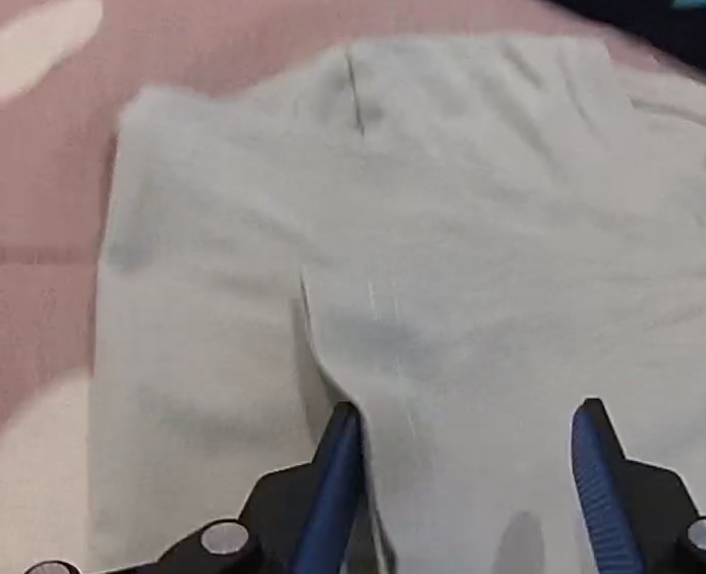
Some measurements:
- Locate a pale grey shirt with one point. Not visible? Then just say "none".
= [583, 250]
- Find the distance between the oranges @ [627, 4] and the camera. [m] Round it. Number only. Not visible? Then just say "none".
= none
